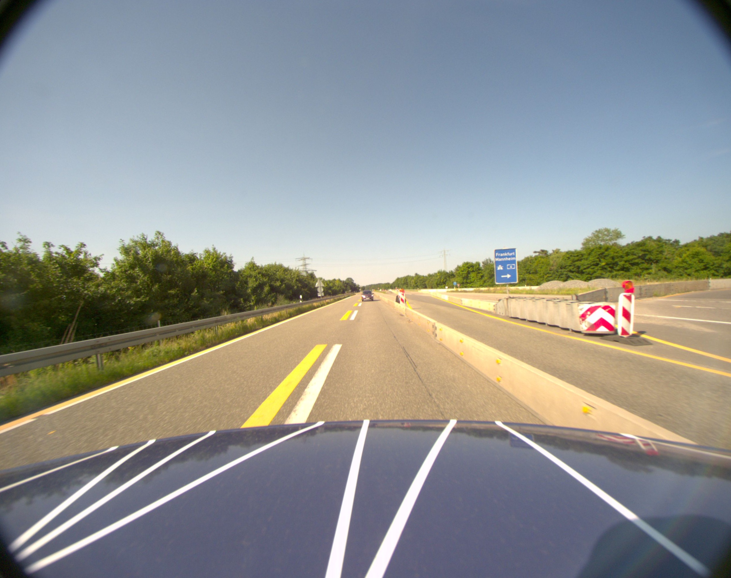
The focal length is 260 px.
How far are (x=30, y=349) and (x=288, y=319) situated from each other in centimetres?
972

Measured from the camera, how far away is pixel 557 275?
54376 millimetres

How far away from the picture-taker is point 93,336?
888cm

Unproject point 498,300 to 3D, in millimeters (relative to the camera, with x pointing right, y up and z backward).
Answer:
(11675, -727, -22827)

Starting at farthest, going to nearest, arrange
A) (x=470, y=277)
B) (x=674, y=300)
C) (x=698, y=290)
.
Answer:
(x=470, y=277), (x=698, y=290), (x=674, y=300)

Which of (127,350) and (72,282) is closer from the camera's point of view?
(127,350)

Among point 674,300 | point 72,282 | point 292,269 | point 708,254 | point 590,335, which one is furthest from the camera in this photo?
point 708,254

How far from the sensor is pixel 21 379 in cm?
395

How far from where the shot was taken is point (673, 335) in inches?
274

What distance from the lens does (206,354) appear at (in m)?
7.34

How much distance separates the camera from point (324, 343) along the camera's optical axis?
8.22 m

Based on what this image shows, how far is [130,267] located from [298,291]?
21.3 meters

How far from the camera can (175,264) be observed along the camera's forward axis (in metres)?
14.1

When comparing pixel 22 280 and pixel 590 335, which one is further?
pixel 22 280

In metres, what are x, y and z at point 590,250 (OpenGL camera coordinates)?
(44.56, 8.14, -51.04)

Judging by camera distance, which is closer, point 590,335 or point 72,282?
point 590,335

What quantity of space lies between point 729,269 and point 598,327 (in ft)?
189

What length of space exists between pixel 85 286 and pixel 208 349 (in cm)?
523

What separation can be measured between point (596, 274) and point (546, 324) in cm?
5466

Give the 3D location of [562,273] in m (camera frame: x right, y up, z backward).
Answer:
(41.10, 3.81, -53.89)

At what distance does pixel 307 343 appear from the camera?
27.6ft

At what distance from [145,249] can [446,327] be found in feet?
48.0

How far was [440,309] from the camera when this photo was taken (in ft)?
60.1
